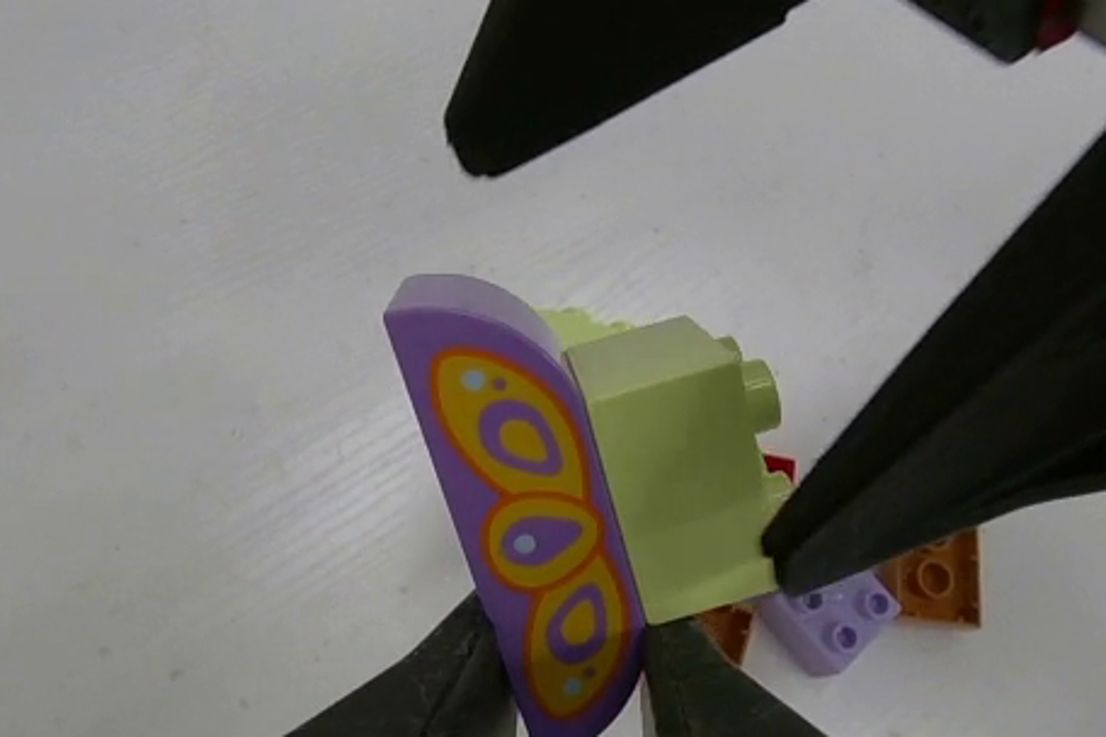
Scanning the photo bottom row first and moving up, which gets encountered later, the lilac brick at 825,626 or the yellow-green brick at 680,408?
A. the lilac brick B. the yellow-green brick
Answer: B. the yellow-green brick
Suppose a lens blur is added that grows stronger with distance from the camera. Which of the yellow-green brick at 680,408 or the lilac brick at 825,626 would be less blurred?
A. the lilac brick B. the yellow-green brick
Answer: B. the yellow-green brick
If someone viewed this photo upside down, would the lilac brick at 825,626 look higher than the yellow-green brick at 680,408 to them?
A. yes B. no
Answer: A. yes
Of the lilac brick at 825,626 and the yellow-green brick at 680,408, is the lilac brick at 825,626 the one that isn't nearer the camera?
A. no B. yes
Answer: B. yes
